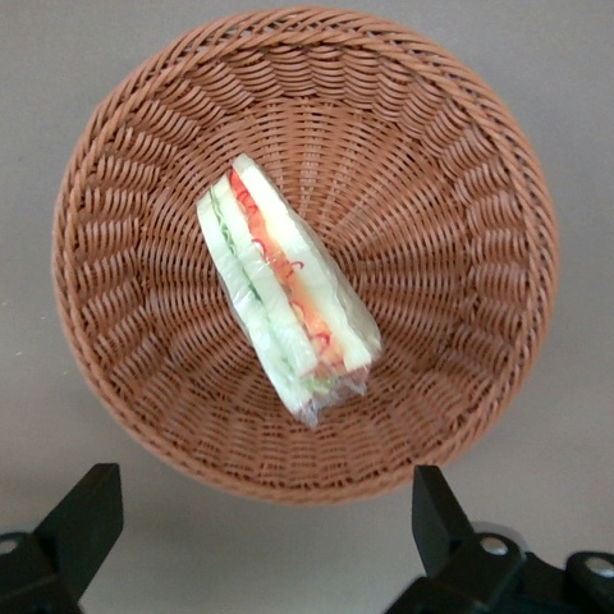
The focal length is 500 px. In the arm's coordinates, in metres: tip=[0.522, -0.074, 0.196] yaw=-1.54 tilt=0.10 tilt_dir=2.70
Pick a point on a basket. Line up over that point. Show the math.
Basket: pixel (390, 147)
Spot straight below the gripper: (287, 388)
Gap right in the image ≈ 0.058 m
Gap up in the image ≈ 0.113 m
Image right, in the arm's axes = (cos(yaw), sin(yaw)) = (cos(-1.54), sin(-1.54)) = (0.031, -1.000)
Image up, in the arm's axes = (-sin(yaw), cos(yaw)) = (1.000, 0.031)
Move = gap right · image right + gap up · image up = 0.058 · (0.031, -1.000) + 0.113 · (1.000, 0.031) = (0.115, -0.054) m
New position = tip + move = (0.522, -0.074) + (0.115, -0.054) = (0.637, -0.128) m
Length of the move = √(0.115² + (-0.054)²) = 0.127 m
Already lined up (within 0.02 m)? 0.127 ≥ 0.02, so no
